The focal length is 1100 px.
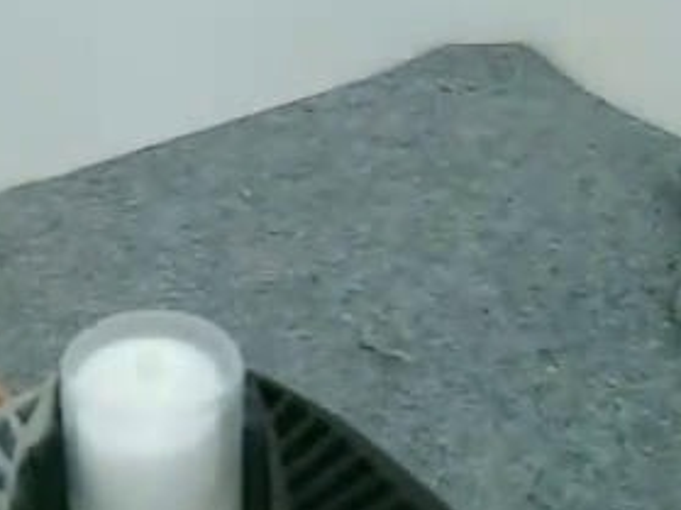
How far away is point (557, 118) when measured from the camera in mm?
797

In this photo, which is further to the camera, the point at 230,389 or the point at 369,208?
the point at 369,208

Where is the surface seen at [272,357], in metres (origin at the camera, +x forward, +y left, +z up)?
(0.528, 0.033, -0.049)

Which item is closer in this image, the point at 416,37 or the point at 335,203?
the point at 335,203

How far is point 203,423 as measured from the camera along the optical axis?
0.119m

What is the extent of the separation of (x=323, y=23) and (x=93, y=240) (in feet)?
0.822

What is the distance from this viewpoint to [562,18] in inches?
33.57

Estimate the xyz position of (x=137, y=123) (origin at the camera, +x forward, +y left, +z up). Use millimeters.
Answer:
(663, 124, 81)

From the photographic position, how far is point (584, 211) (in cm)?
69.3

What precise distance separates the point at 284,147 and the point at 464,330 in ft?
0.648

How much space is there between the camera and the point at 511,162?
73.4 cm

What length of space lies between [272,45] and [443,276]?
0.688ft

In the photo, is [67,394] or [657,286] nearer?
[67,394]

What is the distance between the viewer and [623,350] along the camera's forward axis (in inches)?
22.83

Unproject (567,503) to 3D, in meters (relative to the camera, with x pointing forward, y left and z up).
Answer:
(0.479, -0.094, -0.104)

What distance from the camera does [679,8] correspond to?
779mm

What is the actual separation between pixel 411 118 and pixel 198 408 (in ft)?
2.169

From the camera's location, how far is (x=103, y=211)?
1.999 feet

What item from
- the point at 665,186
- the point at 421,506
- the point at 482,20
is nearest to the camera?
the point at 421,506

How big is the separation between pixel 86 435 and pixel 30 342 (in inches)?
15.96

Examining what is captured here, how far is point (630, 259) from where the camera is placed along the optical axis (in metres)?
0.654

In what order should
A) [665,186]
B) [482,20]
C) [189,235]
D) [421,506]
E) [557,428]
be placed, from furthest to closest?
[482,20] > [665,186] > [189,235] > [557,428] > [421,506]
